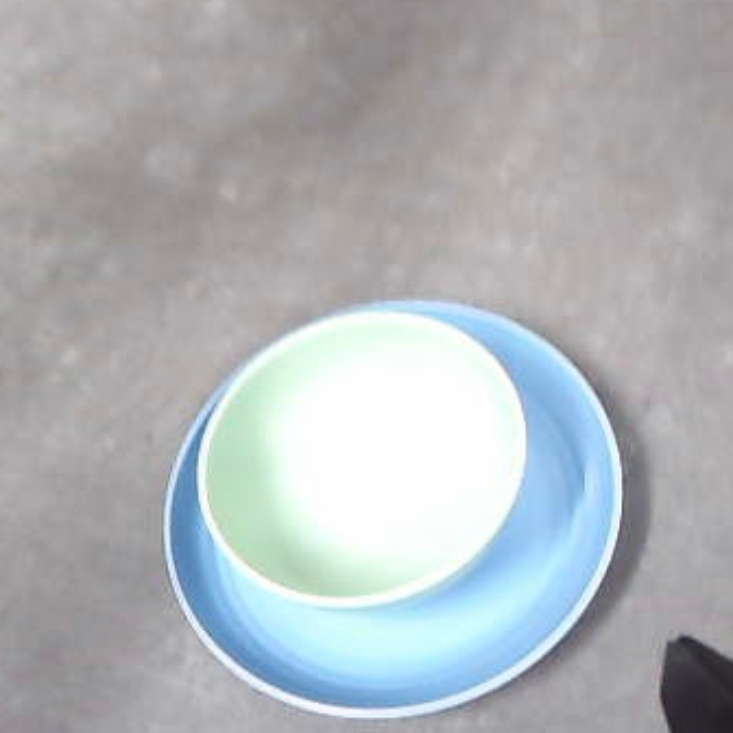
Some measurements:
**Question:** How wide should I open the fingers to get around the green bowl?
**Answer:** 13.4 cm

